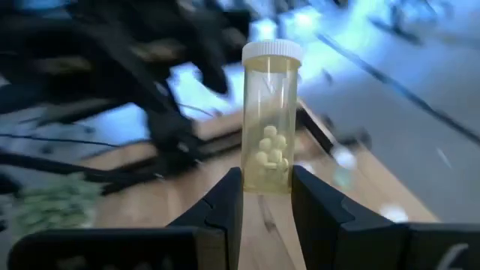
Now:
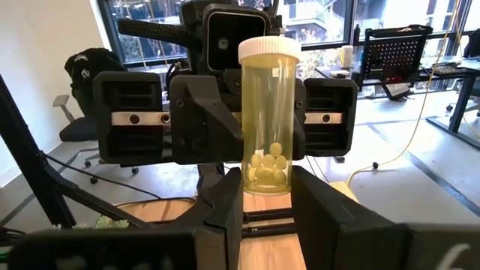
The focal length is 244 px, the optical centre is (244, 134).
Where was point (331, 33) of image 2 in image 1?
out of view
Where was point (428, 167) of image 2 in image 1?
[374, 68]
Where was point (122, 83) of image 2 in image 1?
moved
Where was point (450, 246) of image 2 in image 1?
on the gripper
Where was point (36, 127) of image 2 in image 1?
out of view
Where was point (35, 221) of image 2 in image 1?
out of view
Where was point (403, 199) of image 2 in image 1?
[354, 102]
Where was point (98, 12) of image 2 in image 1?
out of view
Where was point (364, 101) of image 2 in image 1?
[313, 13]
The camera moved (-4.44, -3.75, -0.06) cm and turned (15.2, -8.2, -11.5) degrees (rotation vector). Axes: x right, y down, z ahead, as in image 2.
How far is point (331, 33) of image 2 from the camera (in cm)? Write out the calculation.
Match in image 1: out of view, so can't triangulate
Estimated depth: about 340.8 cm
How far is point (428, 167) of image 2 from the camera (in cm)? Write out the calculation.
Match in image 1: (374, 68)
Lens distortion: small
Without the rotation = (374, 68) rotated by (-15.2, 8.2, 11.5) degrees = (424, 163)
Shift in x = 424 - 428 = -4 px, too small to triangulate
Estimated depth: about 222.0 cm
